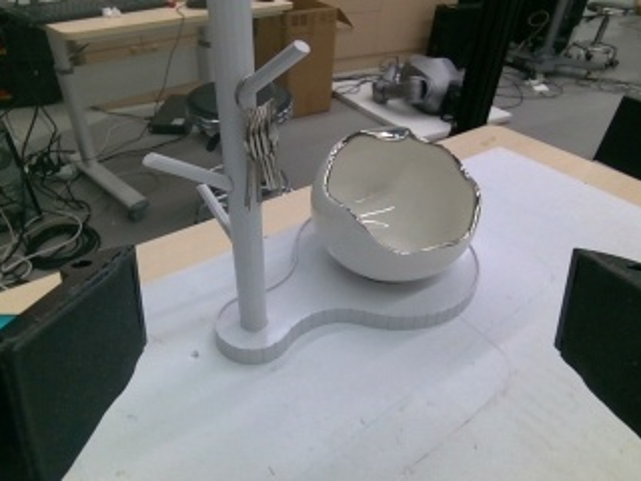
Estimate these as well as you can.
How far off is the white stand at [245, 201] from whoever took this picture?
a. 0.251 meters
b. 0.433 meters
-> a.
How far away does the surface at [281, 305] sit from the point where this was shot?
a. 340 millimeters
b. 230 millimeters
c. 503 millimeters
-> a.
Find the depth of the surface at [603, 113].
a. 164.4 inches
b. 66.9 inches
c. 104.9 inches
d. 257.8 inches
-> c.
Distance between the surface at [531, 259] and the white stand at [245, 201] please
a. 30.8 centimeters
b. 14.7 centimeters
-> a.
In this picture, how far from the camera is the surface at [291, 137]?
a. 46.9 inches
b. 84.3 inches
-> b.
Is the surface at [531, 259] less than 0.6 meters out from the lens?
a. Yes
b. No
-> a.
